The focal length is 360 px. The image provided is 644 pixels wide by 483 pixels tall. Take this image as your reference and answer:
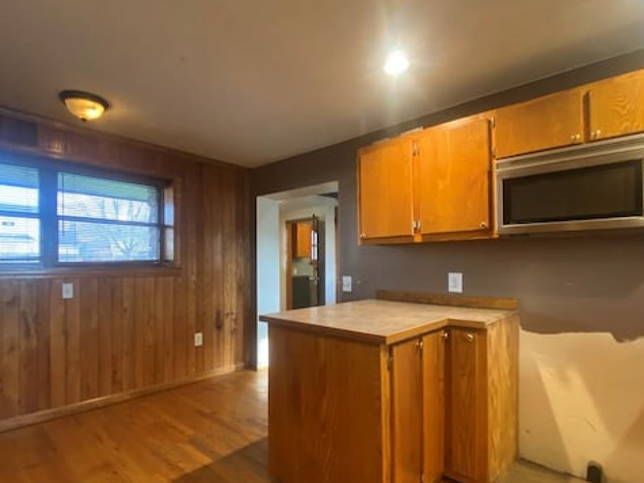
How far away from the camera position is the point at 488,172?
2.12m

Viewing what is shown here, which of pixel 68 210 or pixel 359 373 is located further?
pixel 68 210

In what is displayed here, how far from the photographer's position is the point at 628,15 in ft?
5.65

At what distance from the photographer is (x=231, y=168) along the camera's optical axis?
4.00 metres

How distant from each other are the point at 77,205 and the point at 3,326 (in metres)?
1.06

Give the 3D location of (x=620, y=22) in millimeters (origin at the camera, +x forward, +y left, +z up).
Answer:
(1771, -1341, 981)

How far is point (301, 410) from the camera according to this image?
175 cm

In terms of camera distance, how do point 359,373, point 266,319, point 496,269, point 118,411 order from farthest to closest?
point 118,411 → point 496,269 → point 266,319 → point 359,373

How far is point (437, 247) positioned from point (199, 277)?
2352 millimetres

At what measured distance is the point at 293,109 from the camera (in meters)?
2.62

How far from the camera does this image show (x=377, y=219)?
2.57 meters

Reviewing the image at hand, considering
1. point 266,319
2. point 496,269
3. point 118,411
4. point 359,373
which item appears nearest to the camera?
point 359,373

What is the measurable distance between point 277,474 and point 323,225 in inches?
145

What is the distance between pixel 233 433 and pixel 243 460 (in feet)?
1.27

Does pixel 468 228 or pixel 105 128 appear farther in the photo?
pixel 105 128

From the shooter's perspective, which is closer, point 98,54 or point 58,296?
point 98,54

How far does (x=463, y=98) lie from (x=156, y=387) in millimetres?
3453

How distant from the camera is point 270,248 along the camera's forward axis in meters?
4.22

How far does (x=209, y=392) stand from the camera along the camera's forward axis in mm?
3230

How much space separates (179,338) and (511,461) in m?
2.88

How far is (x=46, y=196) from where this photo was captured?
108 inches

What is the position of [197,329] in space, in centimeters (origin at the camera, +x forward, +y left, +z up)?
(360, 129, -91)

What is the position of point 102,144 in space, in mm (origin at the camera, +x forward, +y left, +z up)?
(3013, 1866, 811)
